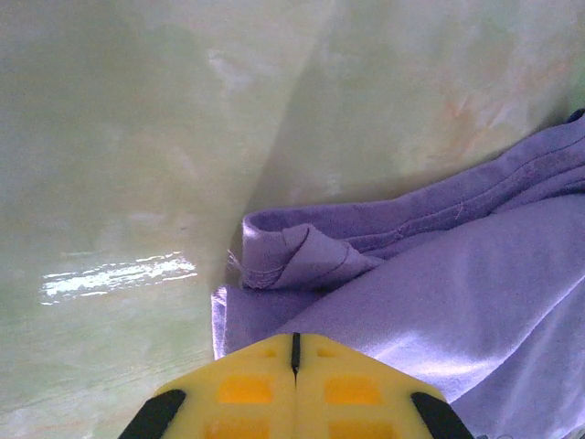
What's the distance from my viewpoint to the point at (537, 74)? Measure in cm.
~14.1 centimeters.

Need depth of the point at (569, 174) from the camera. Measure in cm.
~15.9 centimeters.

depth check: the point at (496, 30) beyond the point at (251, 86)?
Yes.

In this picture, how far from the camera is the point at (532, 235)? Measure in cm.
~14.1 centimeters.

What's the range from the camera to the point at (327, 147)? Measure in cm.
~11.4 centimeters.

What is the distance between the camera and the point at (229, 132)? Measure in cm.
~9.8 centimeters.

